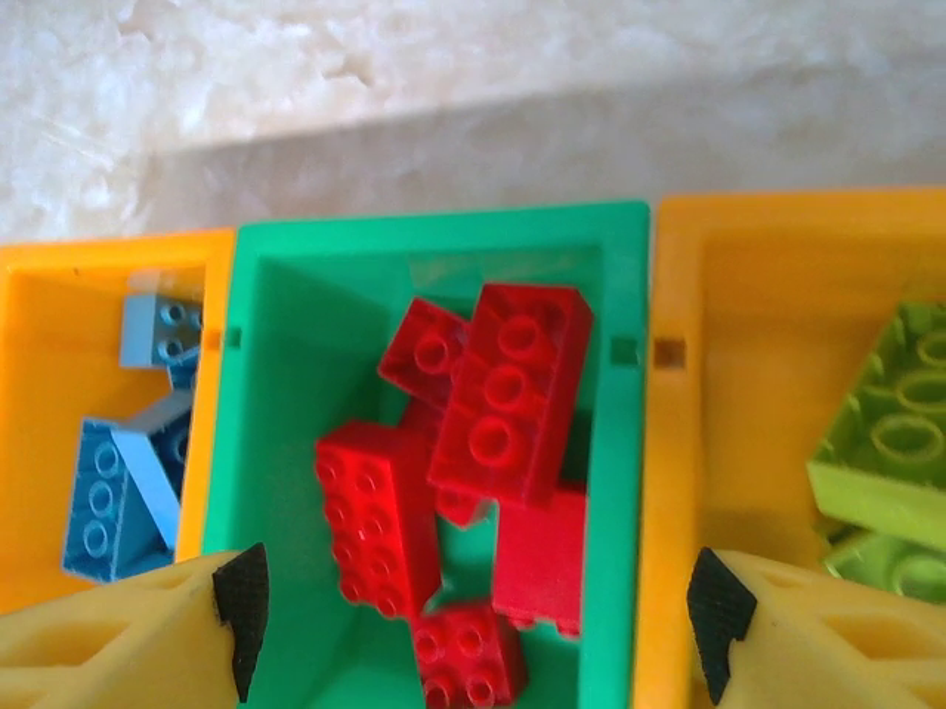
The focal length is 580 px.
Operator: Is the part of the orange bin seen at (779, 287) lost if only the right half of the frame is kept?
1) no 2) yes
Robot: 1
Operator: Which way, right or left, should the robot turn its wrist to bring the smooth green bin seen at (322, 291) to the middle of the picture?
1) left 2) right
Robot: 1
